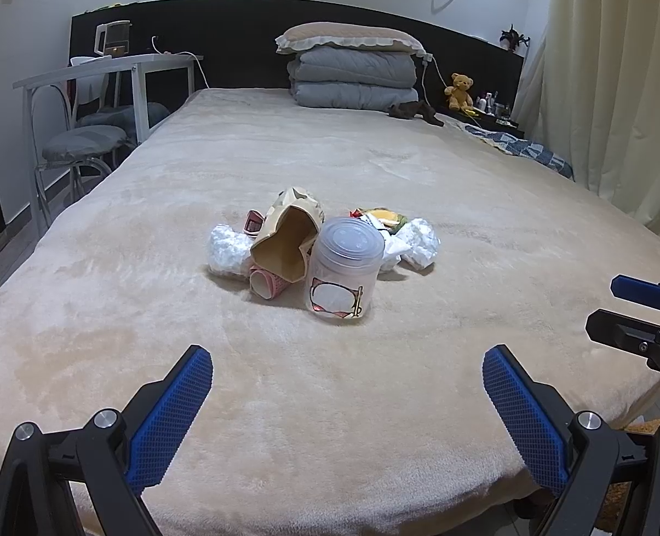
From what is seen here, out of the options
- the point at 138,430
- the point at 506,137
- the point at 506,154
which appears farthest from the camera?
the point at 506,137

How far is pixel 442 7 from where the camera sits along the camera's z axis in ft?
5.280

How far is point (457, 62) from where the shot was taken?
180.7 cm

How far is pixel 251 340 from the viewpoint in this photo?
0.866 feet

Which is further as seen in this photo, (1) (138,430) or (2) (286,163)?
(2) (286,163)

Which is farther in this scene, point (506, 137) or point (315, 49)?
point (506, 137)

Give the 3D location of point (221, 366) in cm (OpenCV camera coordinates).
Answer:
(-8.3, 7.4, 24.1)

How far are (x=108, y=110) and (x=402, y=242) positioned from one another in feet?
6.173

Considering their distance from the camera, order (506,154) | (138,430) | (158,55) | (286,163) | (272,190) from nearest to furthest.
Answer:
(138,430) → (272,190) → (286,163) → (158,55) → (506,154)

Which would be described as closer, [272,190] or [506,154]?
[272,190]

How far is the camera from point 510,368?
92 mm

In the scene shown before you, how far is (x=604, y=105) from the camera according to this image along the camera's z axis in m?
1.106

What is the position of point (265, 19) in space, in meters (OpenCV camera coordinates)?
(-0.381, -1.368, 1.488)

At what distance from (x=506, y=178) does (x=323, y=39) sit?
3.465ft

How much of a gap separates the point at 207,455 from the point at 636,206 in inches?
60.91

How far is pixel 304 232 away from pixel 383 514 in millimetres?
226

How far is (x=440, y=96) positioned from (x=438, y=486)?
2.215 metres

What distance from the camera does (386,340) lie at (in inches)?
11.37

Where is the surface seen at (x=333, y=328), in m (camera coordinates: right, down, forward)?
(0.003, 0.053, 0.291)

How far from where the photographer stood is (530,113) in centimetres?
178.5

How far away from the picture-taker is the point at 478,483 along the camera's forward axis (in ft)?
0.664

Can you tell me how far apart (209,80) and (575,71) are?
6.743 feet

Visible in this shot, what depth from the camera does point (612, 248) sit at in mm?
525
